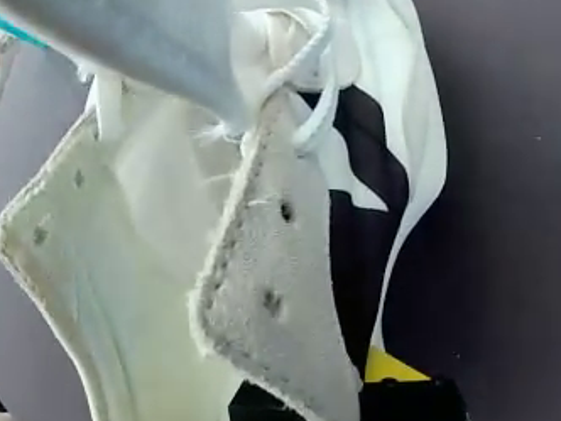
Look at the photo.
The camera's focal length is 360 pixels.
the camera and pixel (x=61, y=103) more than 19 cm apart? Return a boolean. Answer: true
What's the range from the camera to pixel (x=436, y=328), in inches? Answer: Estimated at 6.4 in.
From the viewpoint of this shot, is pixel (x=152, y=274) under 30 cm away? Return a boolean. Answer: true
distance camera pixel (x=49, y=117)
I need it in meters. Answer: Around 0.396 m.
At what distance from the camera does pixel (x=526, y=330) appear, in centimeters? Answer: Its depth is about 14.0 cm.
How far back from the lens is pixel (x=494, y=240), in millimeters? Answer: Approximately 155 mm.
